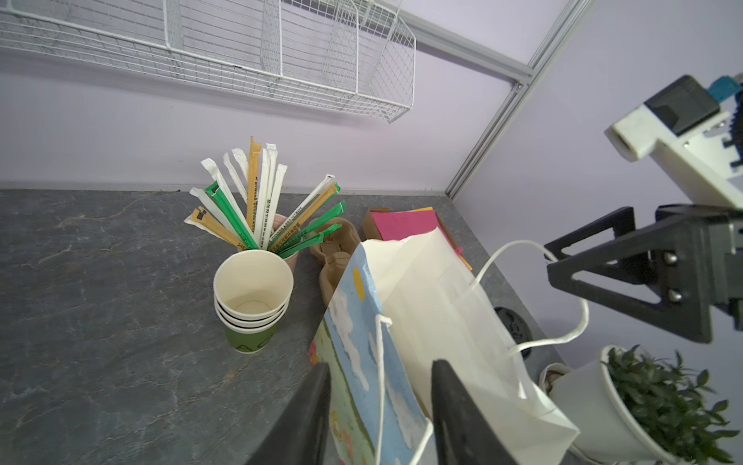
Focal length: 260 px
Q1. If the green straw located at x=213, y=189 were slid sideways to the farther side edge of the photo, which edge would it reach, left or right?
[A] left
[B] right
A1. [B]

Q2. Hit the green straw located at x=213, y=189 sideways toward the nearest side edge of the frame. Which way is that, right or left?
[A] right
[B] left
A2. [B]

